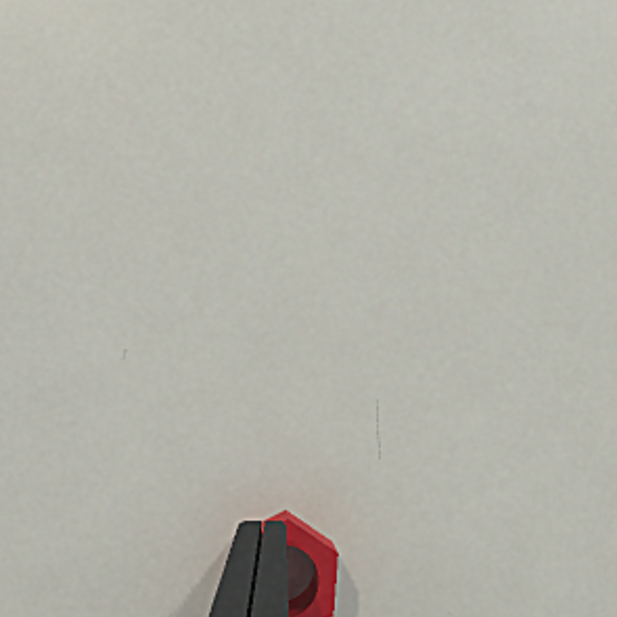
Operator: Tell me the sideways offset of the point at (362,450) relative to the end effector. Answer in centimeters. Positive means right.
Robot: +1.8
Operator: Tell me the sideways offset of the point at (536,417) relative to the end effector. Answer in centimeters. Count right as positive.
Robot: +5.5
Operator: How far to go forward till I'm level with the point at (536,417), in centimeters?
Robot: 2.7
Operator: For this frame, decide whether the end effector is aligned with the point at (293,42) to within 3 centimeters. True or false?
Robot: false
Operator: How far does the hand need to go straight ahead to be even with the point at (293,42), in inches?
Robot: 2.7
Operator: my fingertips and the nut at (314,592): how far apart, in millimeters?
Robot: 17
